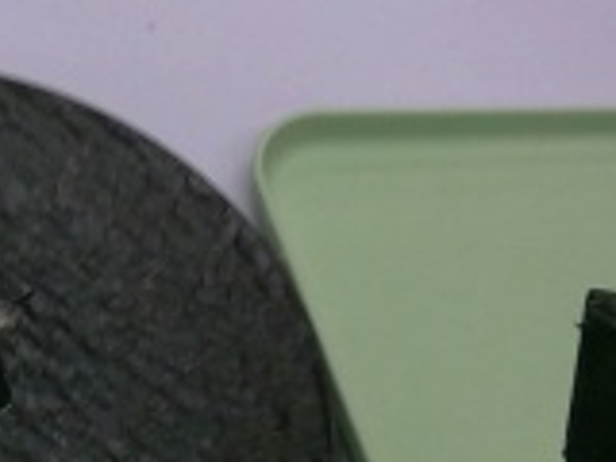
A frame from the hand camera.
**distance from camera to the empty pale green tray at (590,205)? I need it in centimetres.**
about 32.9 cm

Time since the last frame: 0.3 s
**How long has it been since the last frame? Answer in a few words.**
0.3 s

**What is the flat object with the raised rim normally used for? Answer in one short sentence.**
It is normally used for holding or carrying things.

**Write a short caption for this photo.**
Green tray beside a dark round object

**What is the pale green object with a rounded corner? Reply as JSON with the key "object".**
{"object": "tray"}

